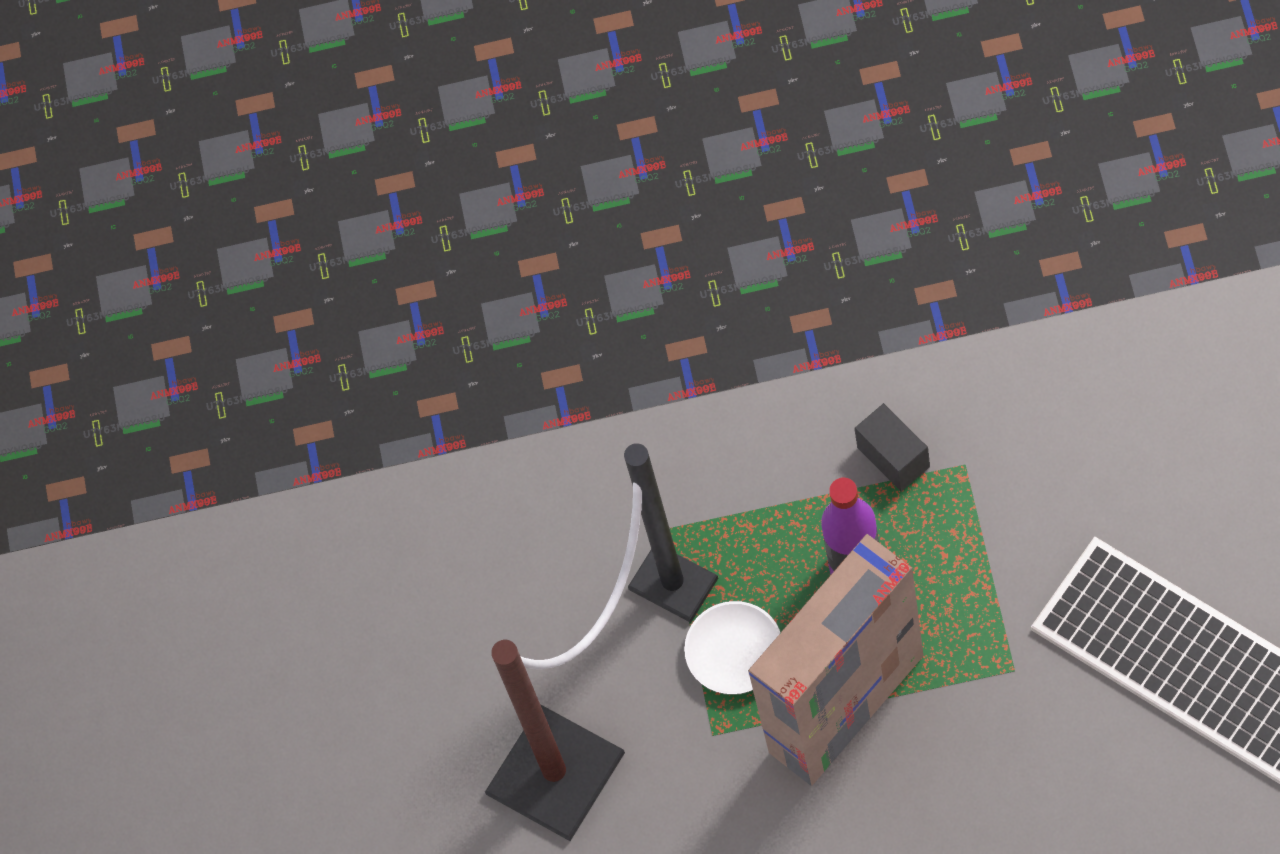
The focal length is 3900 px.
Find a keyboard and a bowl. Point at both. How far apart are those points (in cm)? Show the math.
Keyboard: pixel (1170, 652), depth ≈ 432.2 cm
Bowl: pixel (728, 645), depth ≈ 439.6 cm
Difference across the image ≈ 48.9 cm
Depth difference = 439.6 − 432.2 = 7.4 cm
Total distance = √(difference across the image² + depth difference²) = √(48.9² + 7.4²) = 49.5 cm
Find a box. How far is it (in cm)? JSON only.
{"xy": [838, 659], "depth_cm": 410.1}
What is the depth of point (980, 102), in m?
5.554
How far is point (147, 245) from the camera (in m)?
5.612
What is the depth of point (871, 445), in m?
4.412
